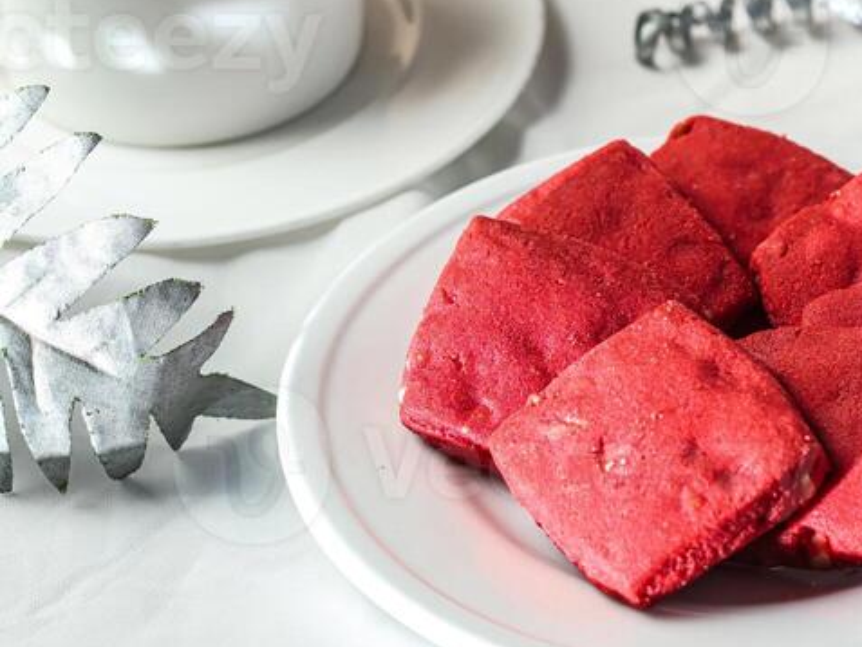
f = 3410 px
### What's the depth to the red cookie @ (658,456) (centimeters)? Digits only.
64.5

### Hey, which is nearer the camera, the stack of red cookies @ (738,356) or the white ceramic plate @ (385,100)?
stack of red cookies

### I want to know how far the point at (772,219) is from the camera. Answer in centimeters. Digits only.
71.7

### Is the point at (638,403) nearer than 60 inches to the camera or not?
yes

